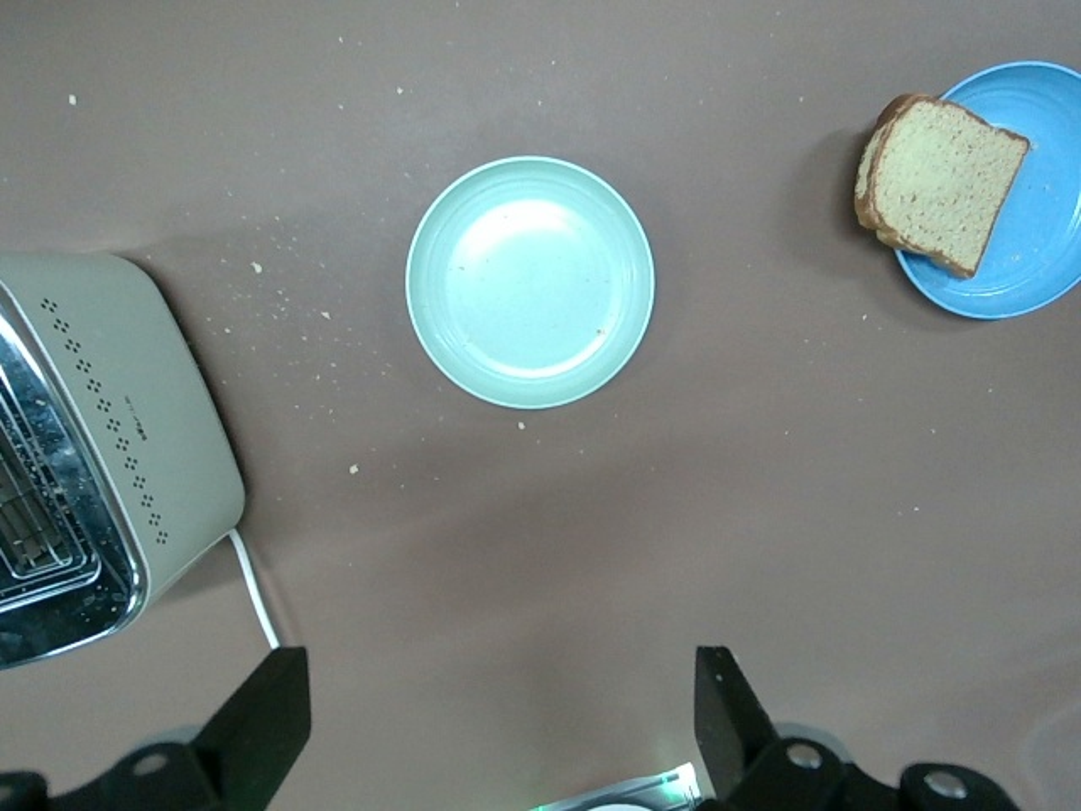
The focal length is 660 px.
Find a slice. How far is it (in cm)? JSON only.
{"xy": [941, 178], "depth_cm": 49.9}
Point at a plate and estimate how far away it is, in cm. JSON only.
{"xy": [1034, 237], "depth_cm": 54.8}
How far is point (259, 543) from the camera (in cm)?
58.2
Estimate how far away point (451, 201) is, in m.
0.509
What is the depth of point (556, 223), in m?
0.527
